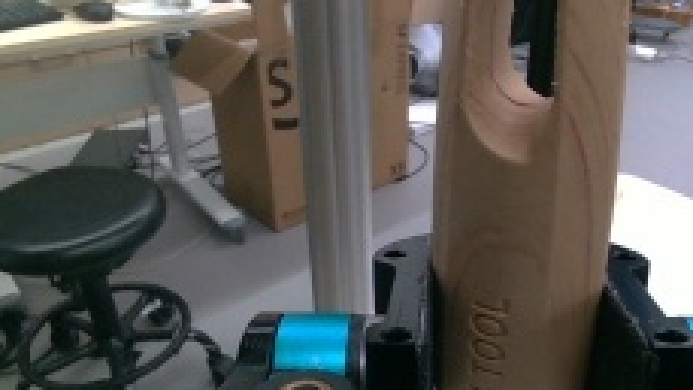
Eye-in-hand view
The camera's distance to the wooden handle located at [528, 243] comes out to 0.082m.
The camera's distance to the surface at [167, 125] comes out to 2.102m.
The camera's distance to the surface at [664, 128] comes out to 2.500m.
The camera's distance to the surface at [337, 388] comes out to 0.073m.
